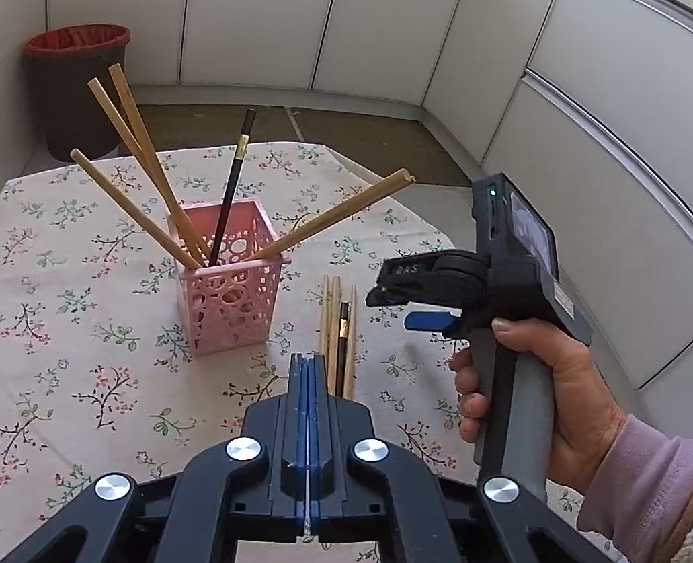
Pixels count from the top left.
which nearer the spot at pixel (158,19) vs the spot at pixel (409,58): the spot at pixel (158,19)
nearer to lens (the spot at pixel (220,279) / the spot at pixel (396,81)): the spot at pixel (220,279)
deeper of the spot at pixel (566,181) and the spot at pixel (399,197): the spot at pixel (399,197)
the spot at pixel (180,459) distance to camera: 259 mm
